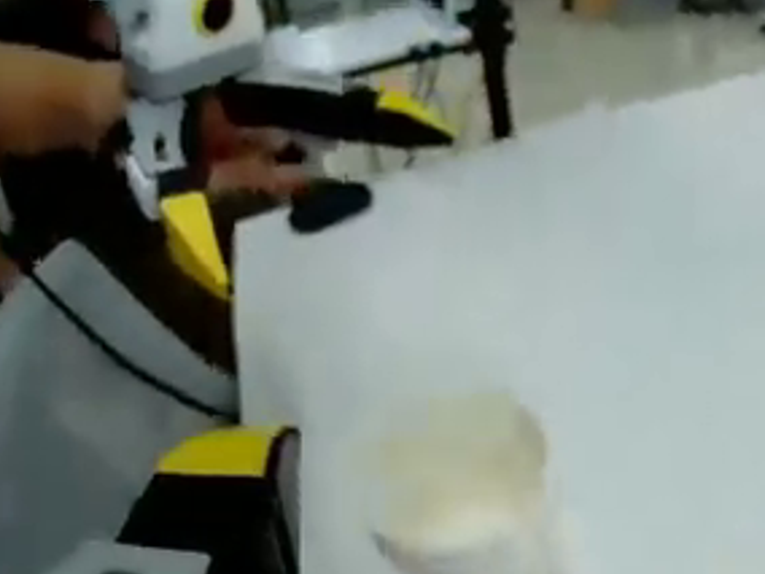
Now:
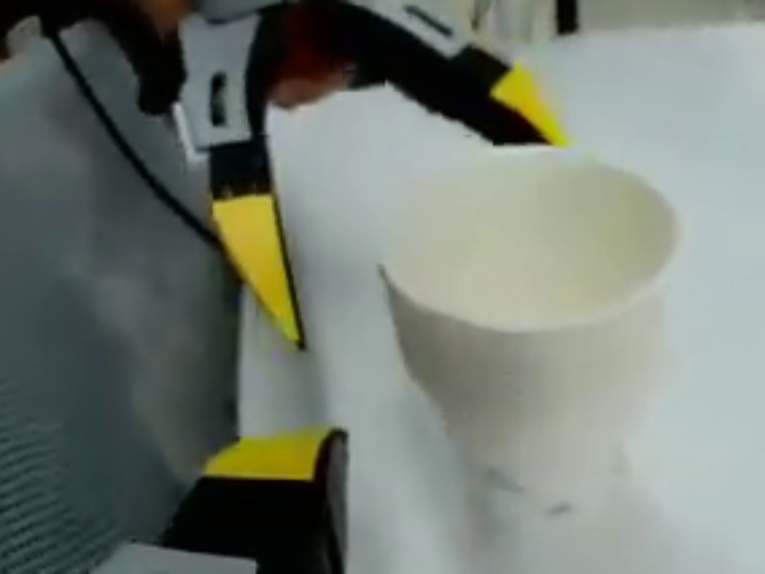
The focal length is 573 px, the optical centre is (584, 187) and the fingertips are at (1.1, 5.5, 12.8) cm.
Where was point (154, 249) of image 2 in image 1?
[150, 406]
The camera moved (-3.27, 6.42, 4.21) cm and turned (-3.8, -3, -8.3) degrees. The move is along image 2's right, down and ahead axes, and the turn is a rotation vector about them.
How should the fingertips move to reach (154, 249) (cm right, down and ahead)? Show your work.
Same point in image 1: (150, 406)
Lens distortion: too large to triangulate
Depth by eye ~ 23.0 cm
Right of the camera ~ -21.9 cm
Down from the camera ~ 3.2 cm
Offset = (right, down, depth) - fingertips = (-21.9, 3.2, 23.0) - (1.1, 5.5, 12.8) = (-23.0, -2.3, 10.2) cm
Between the fingers? no
